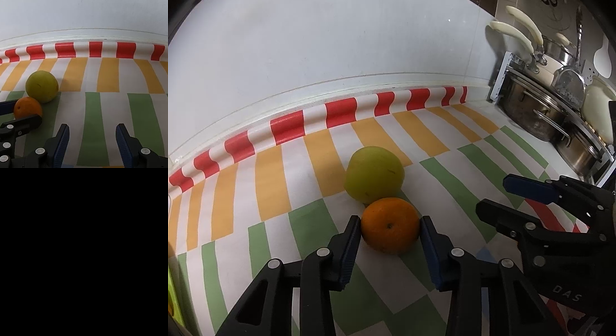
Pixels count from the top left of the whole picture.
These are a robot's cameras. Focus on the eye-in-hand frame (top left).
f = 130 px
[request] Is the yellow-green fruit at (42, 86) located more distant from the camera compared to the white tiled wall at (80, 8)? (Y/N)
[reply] N
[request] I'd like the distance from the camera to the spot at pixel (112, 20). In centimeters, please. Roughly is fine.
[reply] 25 centimeters
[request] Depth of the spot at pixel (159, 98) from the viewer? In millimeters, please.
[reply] 182 millimeters
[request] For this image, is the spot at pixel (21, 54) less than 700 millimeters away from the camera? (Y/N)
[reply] Y
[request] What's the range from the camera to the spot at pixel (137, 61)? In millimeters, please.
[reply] 268 millimeters
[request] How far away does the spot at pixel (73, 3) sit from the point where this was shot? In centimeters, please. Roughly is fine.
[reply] 23 centimeters
